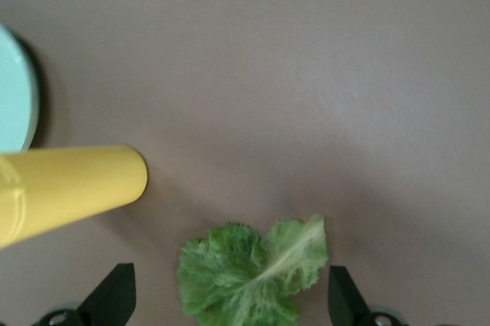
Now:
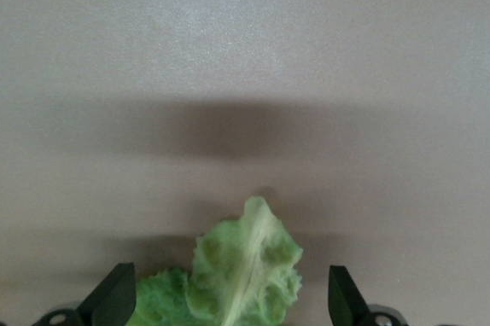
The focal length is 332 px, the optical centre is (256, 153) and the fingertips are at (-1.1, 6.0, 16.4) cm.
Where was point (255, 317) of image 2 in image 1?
[281, 281]
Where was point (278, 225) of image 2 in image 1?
[323, 236]
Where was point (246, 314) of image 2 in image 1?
[277, 276]
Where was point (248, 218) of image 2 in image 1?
[309, 224]
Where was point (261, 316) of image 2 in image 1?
[285, 283]
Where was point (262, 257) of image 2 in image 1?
[305, 248]
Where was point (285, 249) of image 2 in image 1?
[319, 252]
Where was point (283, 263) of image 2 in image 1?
[314, 259]
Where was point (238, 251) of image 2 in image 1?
[294, 238]
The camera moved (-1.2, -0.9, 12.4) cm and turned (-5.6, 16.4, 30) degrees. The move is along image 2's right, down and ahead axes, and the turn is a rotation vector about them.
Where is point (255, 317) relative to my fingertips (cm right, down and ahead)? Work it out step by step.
Same point in image 1: (281, 281)
Lens distortion: small
Without the rotation = (281, 281) rotated by (5.6, -16.4, -30) degrees = (241, 241)
Shift in y = 241 - 317 = -76 px
Pixels from centre = 241 - 153 = 88 px
Depth = (focal length * move down - pixels from centre * move ahead) / shift = (332 * (-0.9) - 88 * 12.4) / (-76) = (-298.8 - 1091.2) / (-76) = -1390 / (-76) = 18.3 cm
Right of the camera = (x - centre x) * depth / focal length = (255 - 256) * 18.3 / 332 = -0.1 cm
Down from the camera = (y - centre y) * depth / focal length = (317 - 153) * 18.3 / 332 = 9.0 cm
From the fingertips = (right, down, depth) - fingertips = (-0.1, 9.0, 18.3) - (-1.1, 6.0, 16.4) = (1.0, 3.0, 1.9) cm
If I closed now, would that point be between the fingertips? no
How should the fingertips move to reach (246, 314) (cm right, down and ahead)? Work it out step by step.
Same point in image 1: (277, 276)
Lens distortion: small
Without the rotation = (277, 276) rotated by (5.6, -16.4, -30) degrees = (235, 239)
Shift in y = 239 - 314 = -75 px
Pixels from centre = 239 - 153 = 86 px
Depth = (focal length * move down - pixels from centre * move ahead) / shift = (332 * (-0.9) - 86 * 12.4) / (-75) = (-298.8 - 1066.4) / (-75) = -1365.2 / (-75) = 18.2 cm
Right of the camera = (x - centre x) * depth / focal length = (246 - 256) * 18.2 / 332 = -0.5 cm
Down from the camera = (y - centre y) * depth / focal length = (314 - 153) * 18.2 / 332 = 8.8 cm
From the fingertips = (right, down, depth) - fingertips = (-0.5, 8.8, 18.2) - (-1.1, 6.0, 16.4) = (0.6, 2.8, 1.8) cm
If I closed now, would that point be between the fingertips? no
